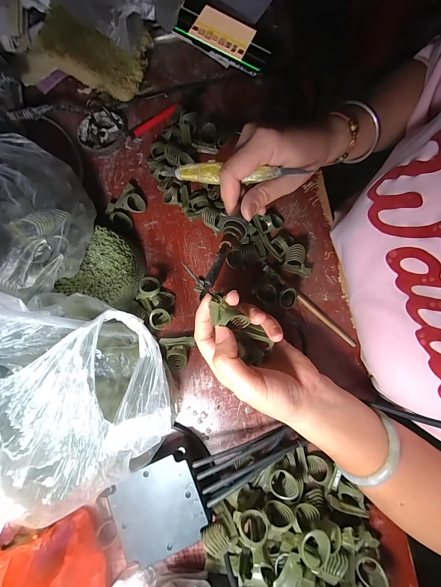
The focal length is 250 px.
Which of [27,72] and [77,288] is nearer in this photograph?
[77,288]

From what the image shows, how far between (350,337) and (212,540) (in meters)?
0.244

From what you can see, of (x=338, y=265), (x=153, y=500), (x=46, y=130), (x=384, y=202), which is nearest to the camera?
(x=384, y=202)

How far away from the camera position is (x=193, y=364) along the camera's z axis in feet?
0.985

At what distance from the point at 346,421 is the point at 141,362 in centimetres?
18.7

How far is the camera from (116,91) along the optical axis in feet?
1.183

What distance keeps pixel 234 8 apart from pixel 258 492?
688 millimetres

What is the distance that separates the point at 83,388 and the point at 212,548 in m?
0.177

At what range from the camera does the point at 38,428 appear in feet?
0.623

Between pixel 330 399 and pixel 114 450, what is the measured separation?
18.4 cm

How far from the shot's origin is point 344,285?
0.318 m

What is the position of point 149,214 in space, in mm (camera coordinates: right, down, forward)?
(-97, -108, 344)

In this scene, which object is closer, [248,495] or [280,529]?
[280,529]

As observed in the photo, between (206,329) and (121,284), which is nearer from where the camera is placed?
(206,329)

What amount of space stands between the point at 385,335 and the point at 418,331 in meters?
0.025

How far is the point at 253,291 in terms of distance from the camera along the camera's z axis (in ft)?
1.030

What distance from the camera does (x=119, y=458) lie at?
0.614 feet

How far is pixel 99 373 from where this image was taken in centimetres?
24.3

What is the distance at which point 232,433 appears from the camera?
0.285m

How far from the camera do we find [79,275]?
0.920 feet

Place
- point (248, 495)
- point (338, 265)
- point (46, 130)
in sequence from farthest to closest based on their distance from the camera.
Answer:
point (46, 130) > point (338, 265) > point (248, 495)

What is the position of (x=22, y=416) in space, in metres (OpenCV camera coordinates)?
(-0.149, 0.093, 0.190)

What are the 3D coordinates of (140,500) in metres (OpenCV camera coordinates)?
(-0.073, 0.189, 0.231)
